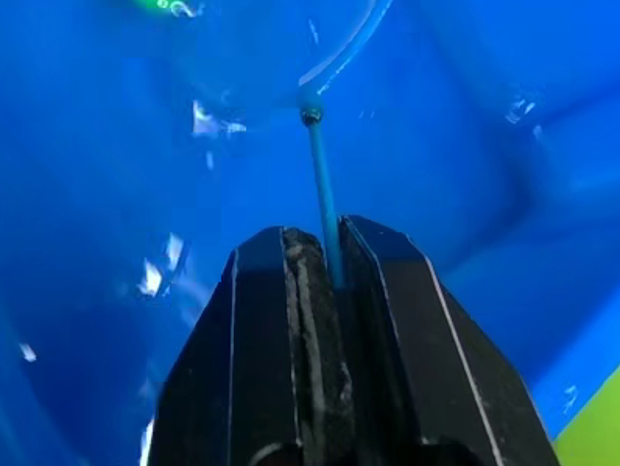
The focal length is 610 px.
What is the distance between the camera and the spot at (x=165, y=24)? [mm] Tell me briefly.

I'd estimate 160 mm.

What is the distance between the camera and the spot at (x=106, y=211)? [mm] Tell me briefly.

I'd estimate 150 mm.

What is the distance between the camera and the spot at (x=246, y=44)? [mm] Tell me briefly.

I'd estimate 168 mm.

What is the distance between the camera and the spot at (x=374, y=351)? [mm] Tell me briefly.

I'd estimate 68 mm.

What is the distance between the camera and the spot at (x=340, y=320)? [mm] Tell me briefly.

I'd estimate 74 mm.

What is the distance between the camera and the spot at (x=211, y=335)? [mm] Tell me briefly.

I'd estimate 66 mm.

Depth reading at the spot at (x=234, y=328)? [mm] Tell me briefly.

The depth is 66 mm.

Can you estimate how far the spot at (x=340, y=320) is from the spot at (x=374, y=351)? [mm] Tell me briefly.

It comes to 7 mm.

